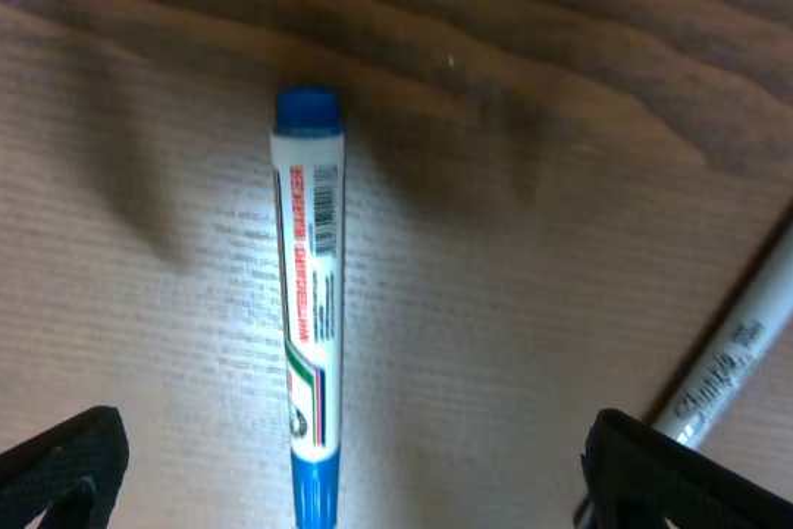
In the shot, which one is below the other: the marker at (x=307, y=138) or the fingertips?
The fingertips.
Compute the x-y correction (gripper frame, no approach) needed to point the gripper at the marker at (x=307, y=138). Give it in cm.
Left by 0.8 centimeters, up by 5.2 centimeters.
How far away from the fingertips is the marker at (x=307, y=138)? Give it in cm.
6.0 centimeters.
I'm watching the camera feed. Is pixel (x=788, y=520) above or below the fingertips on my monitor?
Below.
